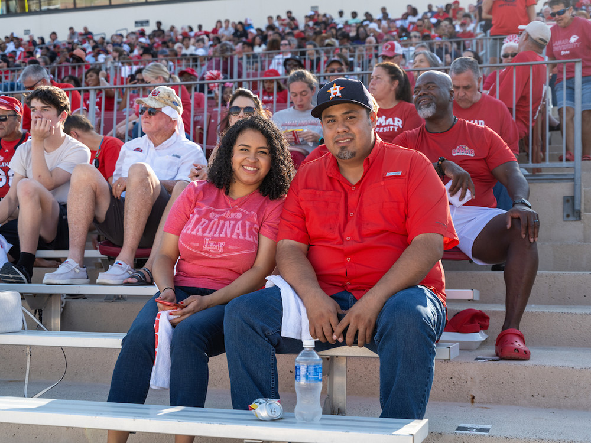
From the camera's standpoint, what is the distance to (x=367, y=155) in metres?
2.62

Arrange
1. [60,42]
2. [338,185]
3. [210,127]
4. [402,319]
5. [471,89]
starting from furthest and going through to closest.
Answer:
[60,42], [210,127], [471,89], [338,185], [402,319]

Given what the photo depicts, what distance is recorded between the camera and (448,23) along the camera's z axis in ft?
41.4

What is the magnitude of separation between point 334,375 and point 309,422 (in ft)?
1.48

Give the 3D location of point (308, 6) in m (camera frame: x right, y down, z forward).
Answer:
(0.40, -6.42, 18.27)

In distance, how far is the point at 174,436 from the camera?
2.65 meters

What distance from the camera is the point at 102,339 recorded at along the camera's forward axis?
2729 millimetres

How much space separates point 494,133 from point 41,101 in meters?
3.02

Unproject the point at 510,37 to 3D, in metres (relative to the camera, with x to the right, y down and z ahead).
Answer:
(2.81, -2.40, 7.98)

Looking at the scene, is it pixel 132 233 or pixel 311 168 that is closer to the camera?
pixel 311 168

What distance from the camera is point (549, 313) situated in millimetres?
3135

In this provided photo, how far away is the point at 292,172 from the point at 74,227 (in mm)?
1548

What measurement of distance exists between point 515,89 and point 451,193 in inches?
98.1

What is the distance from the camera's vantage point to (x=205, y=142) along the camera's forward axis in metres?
5.83

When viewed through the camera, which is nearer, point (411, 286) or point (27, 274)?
point (411, 286)

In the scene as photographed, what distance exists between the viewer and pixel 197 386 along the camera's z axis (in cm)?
234

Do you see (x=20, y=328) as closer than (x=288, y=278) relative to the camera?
No

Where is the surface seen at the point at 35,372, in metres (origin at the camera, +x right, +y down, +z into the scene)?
(-1.49, 0.86, 3.50)

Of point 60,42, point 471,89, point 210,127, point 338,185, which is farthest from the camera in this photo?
point 60,42

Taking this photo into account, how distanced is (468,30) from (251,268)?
11483mm

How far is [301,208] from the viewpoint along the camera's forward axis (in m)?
2.63

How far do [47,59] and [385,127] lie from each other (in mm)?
12257

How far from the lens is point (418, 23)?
13906 mm
